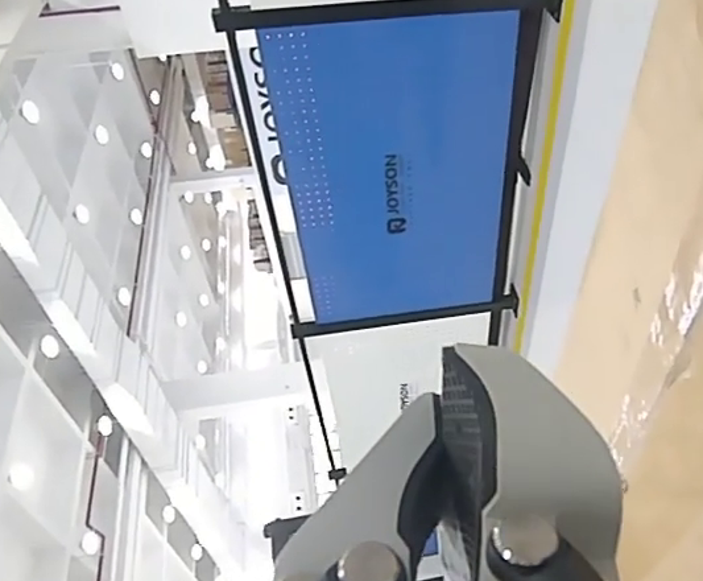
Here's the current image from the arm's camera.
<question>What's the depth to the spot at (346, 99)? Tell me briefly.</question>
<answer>It's about 2.41 metres away.</answer>
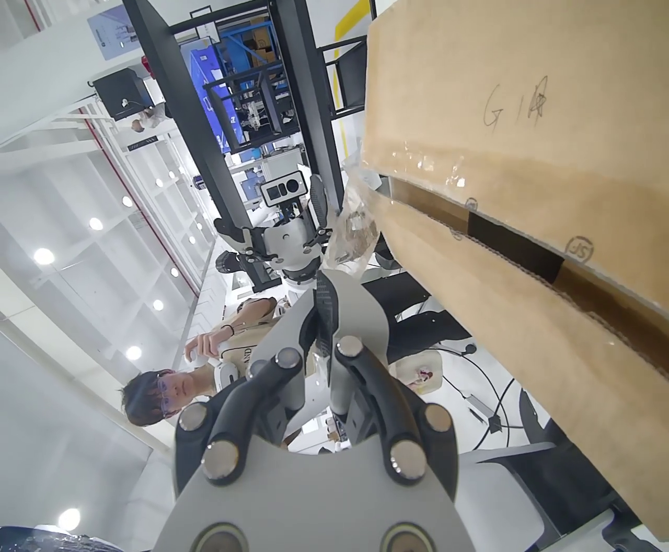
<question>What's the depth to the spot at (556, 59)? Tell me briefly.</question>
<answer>It's about 0.09 metres away.</answer>
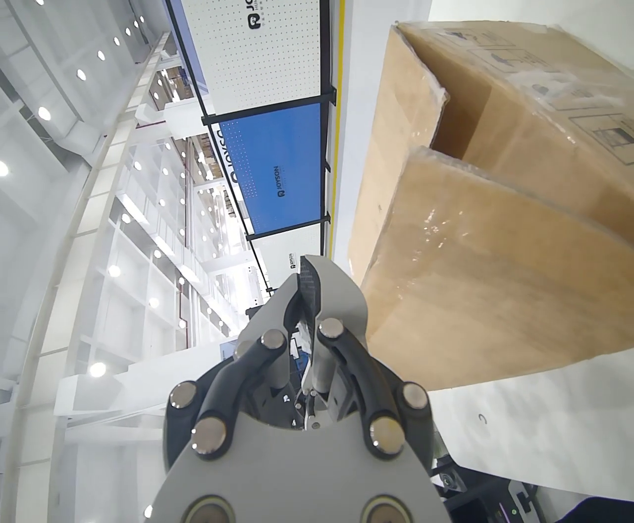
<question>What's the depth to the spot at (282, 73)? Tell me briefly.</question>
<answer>It's about 1.86 metres away.</answer>
